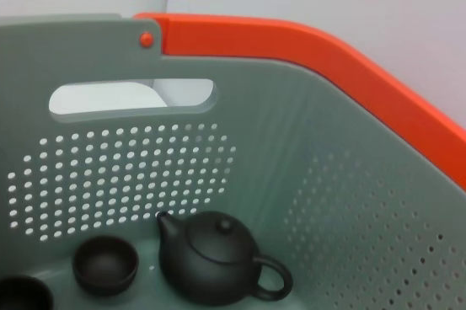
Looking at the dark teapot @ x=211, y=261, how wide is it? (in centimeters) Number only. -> 8.6
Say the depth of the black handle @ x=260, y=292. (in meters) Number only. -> 0.414
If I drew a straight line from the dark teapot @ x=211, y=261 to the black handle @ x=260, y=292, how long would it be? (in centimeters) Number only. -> 6.2
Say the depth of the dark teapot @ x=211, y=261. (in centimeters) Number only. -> 37.7
